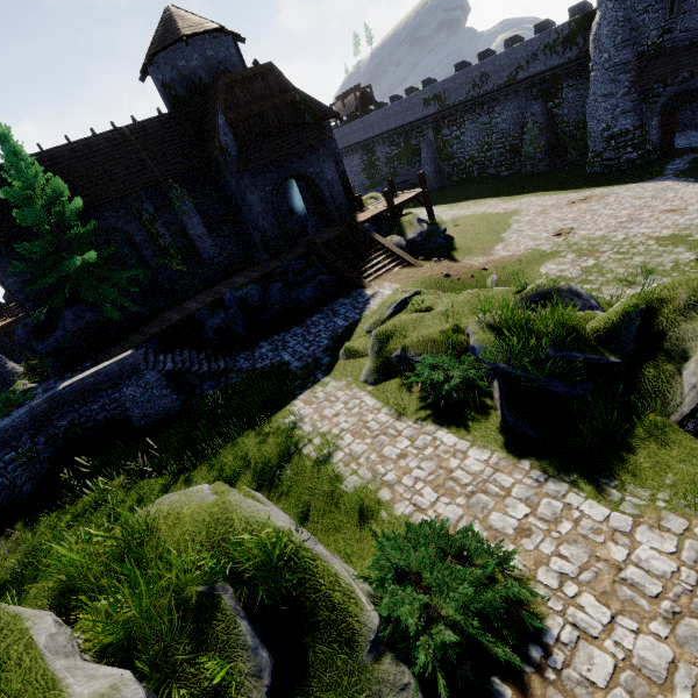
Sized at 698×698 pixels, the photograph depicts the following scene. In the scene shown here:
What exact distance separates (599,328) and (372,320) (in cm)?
813

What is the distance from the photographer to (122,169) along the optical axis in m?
19.5

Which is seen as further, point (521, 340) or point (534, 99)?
point (534, 99)

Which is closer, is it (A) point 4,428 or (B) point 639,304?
(B) point 639,304

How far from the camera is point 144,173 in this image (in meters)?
19.8

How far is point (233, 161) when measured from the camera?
1947 centimetres

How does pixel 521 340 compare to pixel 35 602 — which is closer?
pixel 35 602

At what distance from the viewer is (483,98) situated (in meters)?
35.6

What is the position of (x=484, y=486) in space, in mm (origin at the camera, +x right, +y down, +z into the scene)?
(2362, 2400, 6550)

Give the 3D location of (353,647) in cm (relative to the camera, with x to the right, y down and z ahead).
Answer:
(5, 338, 426)

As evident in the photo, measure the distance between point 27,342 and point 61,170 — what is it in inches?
357

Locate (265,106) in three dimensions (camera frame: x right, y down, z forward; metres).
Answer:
(-4.46, -13.03, 19.76)

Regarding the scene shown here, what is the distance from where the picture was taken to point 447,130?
40863 millimetres

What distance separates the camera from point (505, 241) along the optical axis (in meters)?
22.4

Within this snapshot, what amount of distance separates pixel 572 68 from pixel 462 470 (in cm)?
3643

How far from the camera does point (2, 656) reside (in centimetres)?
318

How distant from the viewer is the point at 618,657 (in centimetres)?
411

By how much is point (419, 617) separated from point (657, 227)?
816 inches

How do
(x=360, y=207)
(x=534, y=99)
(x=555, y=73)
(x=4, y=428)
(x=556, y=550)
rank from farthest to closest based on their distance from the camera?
(x=534, y=99)
(x=555, y=73)
(x=360, y=207)
(x=4, y=428)
(x=556, y=550)

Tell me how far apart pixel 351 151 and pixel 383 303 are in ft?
157

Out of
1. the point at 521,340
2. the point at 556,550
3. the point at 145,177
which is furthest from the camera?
the point at 145,177

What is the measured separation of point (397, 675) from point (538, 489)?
3474mm

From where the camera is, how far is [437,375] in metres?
8.68
